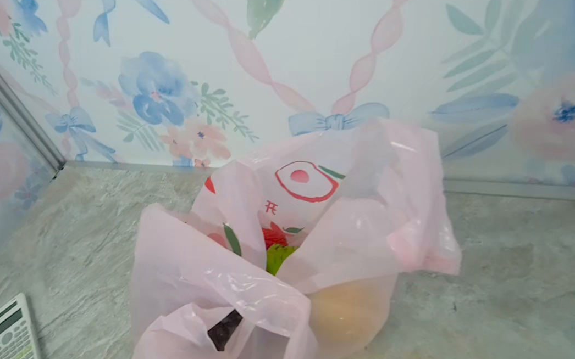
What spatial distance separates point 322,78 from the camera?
0.528 m

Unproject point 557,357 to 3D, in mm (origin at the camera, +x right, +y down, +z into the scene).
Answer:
(247, 159, 392)

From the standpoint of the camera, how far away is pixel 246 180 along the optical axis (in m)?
0.323

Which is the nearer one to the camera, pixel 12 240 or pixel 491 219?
pixel 491 219

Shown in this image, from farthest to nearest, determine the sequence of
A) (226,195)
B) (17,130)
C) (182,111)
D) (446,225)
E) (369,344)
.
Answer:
(17,130) → (182,111) → (369,344) → (226,195) → (446,225)

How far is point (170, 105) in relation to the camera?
0.634 m

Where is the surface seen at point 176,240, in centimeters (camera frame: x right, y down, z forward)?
(-10.3, 5.2, 32.4)

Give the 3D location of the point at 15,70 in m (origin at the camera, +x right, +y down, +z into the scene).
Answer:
(-0.552, -0.210, 0.677)

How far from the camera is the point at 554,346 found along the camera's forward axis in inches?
15.72

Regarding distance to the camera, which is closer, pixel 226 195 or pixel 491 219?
pixel 226 195

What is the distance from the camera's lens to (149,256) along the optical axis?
342mm

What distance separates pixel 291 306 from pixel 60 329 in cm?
44.4

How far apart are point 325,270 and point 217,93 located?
1.289 feet

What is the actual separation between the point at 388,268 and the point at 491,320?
26.6 cm

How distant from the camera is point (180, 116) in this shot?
0.644 m

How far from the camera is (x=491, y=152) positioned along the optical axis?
54.1 centimetres

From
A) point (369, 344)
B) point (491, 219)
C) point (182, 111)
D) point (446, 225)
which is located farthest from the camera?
point (182, 111)

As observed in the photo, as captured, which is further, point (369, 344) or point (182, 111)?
point (182, 111)

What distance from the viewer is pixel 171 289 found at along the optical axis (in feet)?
1.060

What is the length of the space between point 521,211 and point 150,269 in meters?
0.442

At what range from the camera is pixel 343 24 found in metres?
0.474

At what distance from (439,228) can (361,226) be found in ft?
0.163

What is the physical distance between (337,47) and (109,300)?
466 mm
